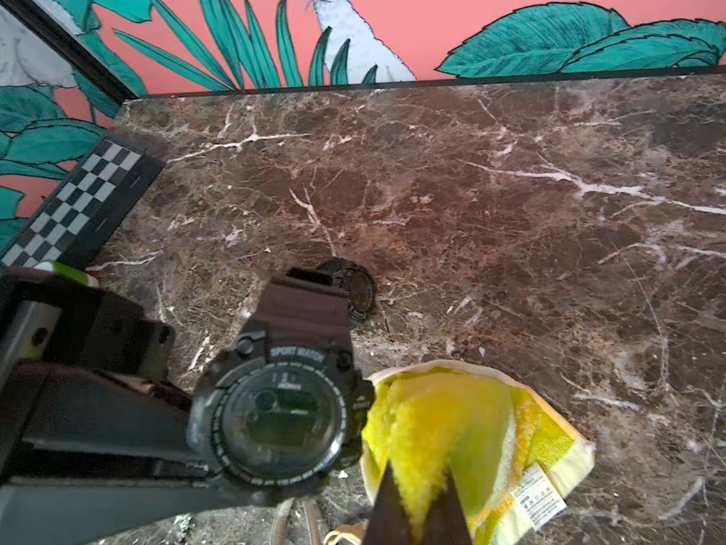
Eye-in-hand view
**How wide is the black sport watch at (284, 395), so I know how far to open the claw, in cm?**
4.7 cm or so.

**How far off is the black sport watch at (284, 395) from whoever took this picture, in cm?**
I'd estimate 10.8 cm.

